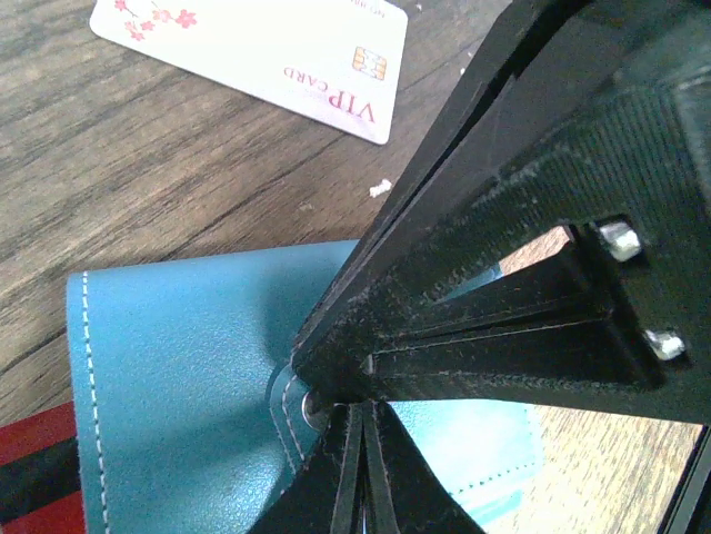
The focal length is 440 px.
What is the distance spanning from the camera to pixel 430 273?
0.205 feet

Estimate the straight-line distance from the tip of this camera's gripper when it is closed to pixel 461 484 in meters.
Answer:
0.03

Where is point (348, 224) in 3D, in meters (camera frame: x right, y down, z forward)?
(-0.003, -0.014, 0.128)

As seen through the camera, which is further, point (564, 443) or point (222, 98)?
point (564, 443)

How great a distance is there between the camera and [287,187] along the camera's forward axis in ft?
0.40

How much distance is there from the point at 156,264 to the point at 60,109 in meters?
0.05

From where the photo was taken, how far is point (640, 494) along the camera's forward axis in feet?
0.51

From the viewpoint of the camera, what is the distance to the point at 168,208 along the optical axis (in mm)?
109

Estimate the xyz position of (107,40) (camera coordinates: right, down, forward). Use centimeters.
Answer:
(-6.5, -5.9, 11.0)

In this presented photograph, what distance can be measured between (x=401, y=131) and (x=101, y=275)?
0.317 feet

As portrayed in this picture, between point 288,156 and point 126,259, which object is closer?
point 126,259

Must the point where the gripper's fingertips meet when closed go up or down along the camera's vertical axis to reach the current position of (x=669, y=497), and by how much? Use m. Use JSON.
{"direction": "down", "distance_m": 0.050}

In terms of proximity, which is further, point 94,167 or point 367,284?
point 94,167

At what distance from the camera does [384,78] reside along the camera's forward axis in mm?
143

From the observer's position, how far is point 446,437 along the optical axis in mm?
101

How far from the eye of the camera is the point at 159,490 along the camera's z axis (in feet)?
0.26

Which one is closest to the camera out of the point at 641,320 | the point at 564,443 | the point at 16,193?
the point at 641,320

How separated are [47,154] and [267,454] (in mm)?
85

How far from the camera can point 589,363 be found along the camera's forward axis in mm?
76

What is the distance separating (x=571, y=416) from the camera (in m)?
0.15

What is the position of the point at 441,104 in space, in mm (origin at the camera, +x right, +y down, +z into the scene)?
(28, -58, 151)

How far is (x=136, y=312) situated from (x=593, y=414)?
0.15 meters

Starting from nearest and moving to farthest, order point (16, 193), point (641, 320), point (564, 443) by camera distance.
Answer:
point (641, 320) < point (16, 193) < point (564, 443)

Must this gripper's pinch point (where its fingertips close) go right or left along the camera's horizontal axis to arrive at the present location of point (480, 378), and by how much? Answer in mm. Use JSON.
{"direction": "right", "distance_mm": 21}

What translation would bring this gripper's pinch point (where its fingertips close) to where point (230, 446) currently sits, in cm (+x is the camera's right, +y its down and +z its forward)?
(-2.6, 0.0, -0.9)

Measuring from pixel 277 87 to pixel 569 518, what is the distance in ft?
0.54

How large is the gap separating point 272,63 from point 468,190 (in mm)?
98
